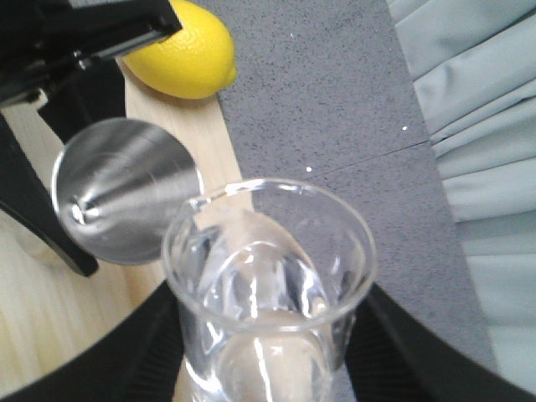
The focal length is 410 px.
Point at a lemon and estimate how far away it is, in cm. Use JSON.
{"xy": [188, 66], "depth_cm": 27.2}
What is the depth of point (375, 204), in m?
0.471
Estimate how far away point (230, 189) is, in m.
0.115
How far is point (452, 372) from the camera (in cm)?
7.0
